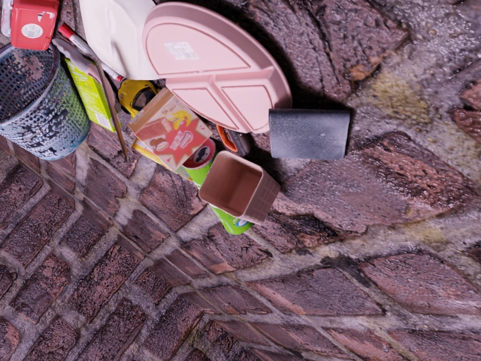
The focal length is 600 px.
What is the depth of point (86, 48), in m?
1.082
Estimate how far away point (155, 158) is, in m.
1.121
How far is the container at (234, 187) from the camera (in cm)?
100.0
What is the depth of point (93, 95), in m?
1.175
